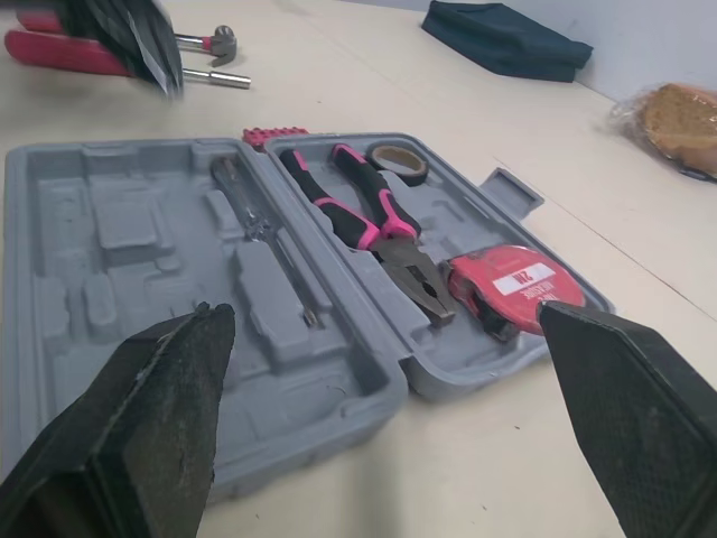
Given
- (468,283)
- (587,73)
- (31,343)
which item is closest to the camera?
(31,343)

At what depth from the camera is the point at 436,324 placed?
0.201 meters

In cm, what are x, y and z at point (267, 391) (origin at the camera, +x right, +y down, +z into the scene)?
(-3.4, 4.4, 15.9)

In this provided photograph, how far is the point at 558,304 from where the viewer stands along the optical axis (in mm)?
98

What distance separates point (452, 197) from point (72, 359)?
0.763 feet

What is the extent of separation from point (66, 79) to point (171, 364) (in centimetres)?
36.9

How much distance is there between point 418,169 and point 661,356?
263 millimetres

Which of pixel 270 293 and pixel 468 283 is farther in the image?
pixel 468 283

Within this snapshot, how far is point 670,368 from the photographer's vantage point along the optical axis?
2.52 inches

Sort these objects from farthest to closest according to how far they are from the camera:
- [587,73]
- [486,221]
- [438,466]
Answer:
[587,73]
[486,221]
[438,466]

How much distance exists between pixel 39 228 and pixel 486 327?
0.213m

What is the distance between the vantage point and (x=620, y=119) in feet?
1.844

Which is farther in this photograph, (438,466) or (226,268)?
(226,268)

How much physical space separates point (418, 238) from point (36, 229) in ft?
0.597

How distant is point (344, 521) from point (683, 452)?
0.370ft

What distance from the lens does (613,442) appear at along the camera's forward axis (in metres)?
0.072

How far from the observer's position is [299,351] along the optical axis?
0.170m

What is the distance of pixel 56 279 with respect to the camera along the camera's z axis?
0.551 ft

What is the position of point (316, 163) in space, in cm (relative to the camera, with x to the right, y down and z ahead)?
(-3.0, -7.2, 29.8)

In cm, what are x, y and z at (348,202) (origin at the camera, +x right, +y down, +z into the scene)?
(-0.7, -4.0, 26.5)

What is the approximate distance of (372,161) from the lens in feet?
0.995

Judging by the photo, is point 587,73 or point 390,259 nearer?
point 390,259

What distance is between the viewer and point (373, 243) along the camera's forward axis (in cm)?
22.9
